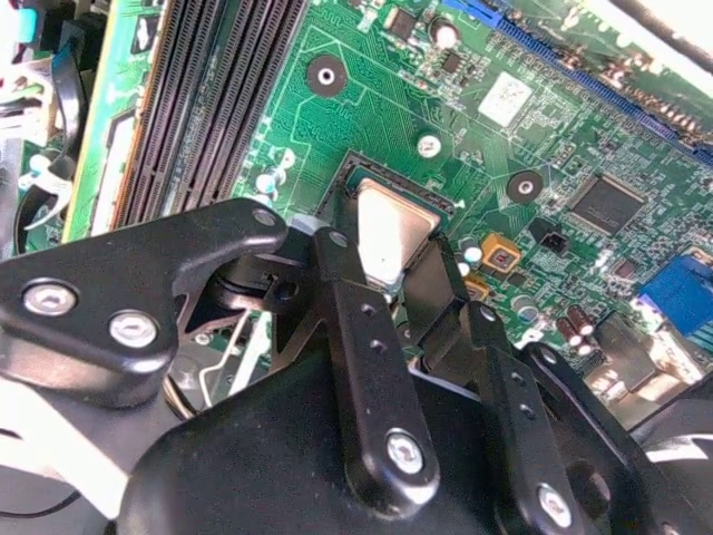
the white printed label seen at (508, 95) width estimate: 1.1 cm
